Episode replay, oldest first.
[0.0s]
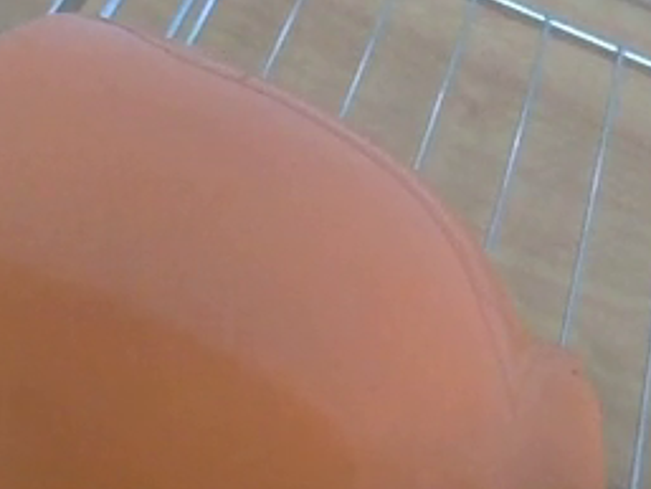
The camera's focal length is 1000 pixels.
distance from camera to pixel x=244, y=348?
It's roughly 7.3cm from the lens.
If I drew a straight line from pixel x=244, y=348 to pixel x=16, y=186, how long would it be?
They're about 2.1cm apart.
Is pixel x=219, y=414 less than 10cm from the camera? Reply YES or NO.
YES
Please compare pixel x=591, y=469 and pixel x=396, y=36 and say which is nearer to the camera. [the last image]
That's pixel x=591, y=469.
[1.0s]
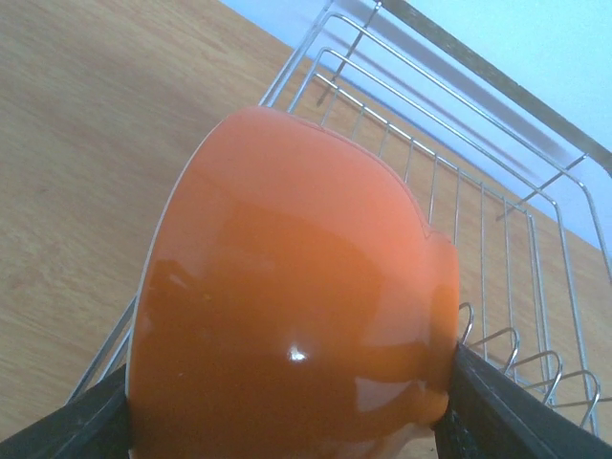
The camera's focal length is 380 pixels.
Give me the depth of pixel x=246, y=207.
Depth: 7.1cm.
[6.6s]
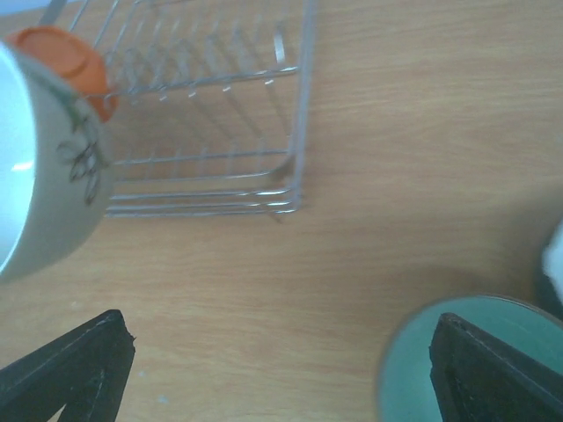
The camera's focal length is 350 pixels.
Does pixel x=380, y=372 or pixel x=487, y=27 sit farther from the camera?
Pixel x=487, y=27 is the more distant one.
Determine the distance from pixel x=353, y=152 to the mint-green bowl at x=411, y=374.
That's roughly 20.3cm.
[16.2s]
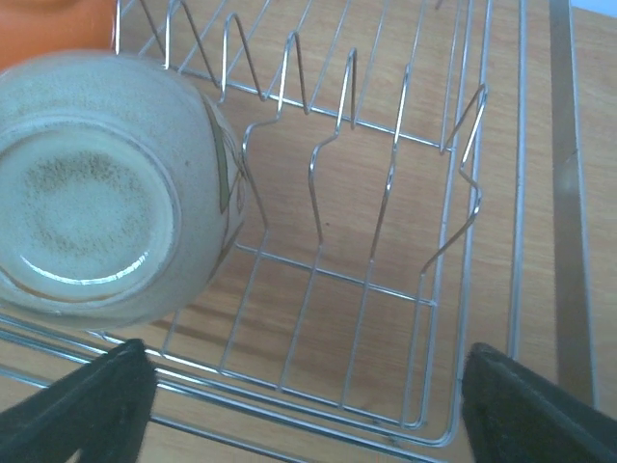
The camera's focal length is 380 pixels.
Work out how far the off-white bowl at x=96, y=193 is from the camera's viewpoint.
11.6cm.
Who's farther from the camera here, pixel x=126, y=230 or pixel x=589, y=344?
I think pixel x=589, y=344.
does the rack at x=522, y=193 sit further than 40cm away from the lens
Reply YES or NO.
NO
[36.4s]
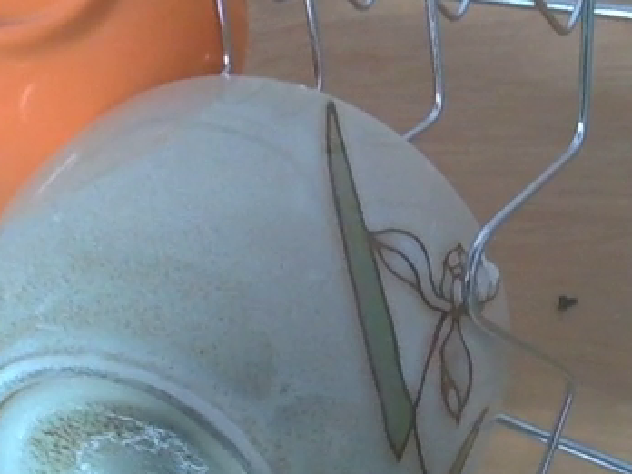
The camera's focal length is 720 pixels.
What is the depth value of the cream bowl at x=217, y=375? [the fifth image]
The depth is 10.1cm.
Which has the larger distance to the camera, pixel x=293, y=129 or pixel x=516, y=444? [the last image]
Pixel x=516, y=444 is farther.
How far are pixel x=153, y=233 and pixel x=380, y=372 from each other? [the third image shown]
Approximately 24.8cm.
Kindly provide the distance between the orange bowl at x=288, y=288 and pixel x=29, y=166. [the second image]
Just about 22.7cm.
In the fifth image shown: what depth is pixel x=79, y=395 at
I'd say 10.5cm.
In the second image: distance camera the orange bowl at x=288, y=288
Maybe 6.7cm.
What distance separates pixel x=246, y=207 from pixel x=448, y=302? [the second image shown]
Straight line: 5.0cm.
